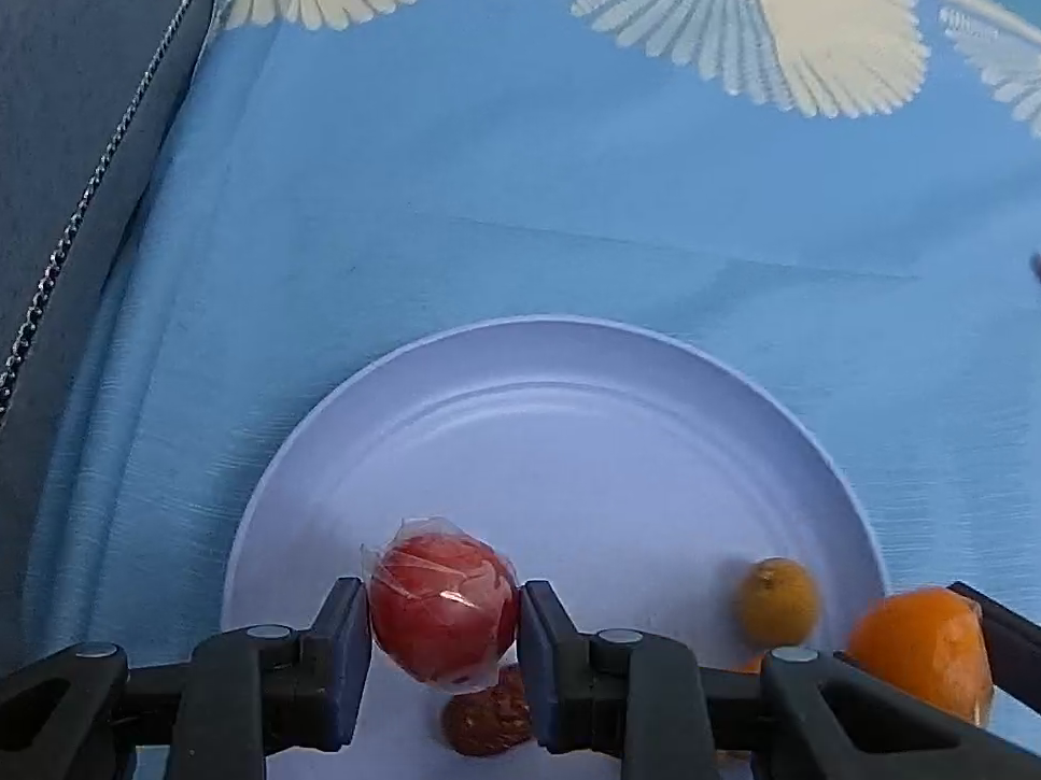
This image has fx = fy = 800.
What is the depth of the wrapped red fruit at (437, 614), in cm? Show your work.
Actual size ≈ 2.8 cm
Opposite edges: (409, 675), (473, 538)
Apparent size = √((473 - 409)² + (675 - 538)²) = 151 px
Distance = focal length × actual size / apparent size = 800 × 2.8 / 151 = 14.8 cm
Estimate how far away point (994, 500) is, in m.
0.27
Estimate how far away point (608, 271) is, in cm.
30.7
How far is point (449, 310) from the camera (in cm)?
29.0
